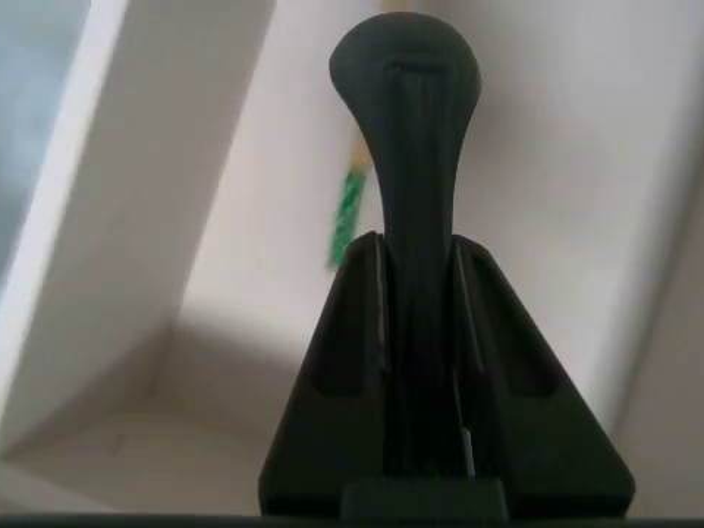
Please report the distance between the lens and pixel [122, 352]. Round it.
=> 33 cm
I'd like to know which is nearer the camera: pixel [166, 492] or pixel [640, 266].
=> pixel [166, 492]
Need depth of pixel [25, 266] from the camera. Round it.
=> 25 cm
